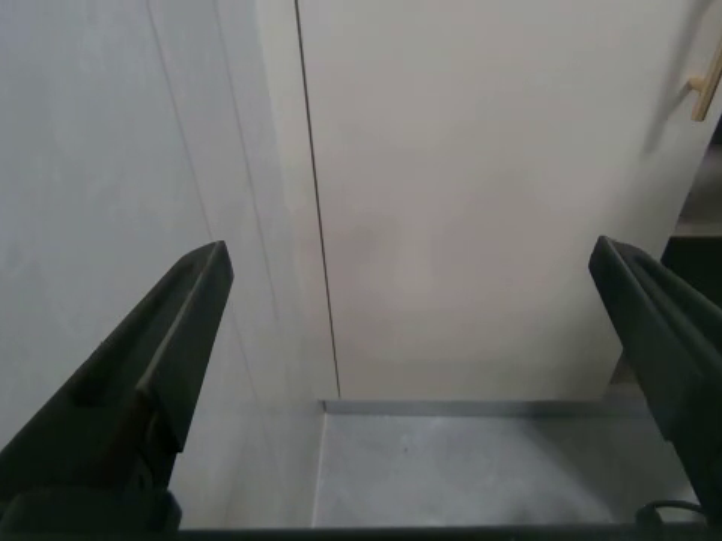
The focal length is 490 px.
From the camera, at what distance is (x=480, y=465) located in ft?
2.583

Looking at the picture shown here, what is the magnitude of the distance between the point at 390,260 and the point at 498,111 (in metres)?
0.220

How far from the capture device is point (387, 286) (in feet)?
2.113

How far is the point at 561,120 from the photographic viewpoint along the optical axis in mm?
482

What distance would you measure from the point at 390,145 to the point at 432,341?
1.043 feet

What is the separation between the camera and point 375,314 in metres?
0.680

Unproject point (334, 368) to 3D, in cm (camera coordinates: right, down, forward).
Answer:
(-4.0, 15.3, 76.2)

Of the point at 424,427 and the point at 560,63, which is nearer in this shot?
the point at 560,63

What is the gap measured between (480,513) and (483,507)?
1.0cm

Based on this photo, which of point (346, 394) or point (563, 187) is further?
point (346, 394)

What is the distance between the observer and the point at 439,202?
0.553 metres

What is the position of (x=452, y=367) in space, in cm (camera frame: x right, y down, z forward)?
(14.2, 15.0, 75.0)

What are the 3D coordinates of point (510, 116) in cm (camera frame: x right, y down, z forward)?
(15.0, -15.4, 48.4)

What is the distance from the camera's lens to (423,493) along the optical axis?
0.753 metres

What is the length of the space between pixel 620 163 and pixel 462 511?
1.779 ft

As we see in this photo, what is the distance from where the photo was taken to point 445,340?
27.90 inches

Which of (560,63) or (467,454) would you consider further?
(467,454)

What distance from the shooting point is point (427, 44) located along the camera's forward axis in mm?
448

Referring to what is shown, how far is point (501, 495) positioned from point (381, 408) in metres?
0.237

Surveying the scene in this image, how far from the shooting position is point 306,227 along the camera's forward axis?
587 mm

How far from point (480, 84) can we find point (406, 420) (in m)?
0.588
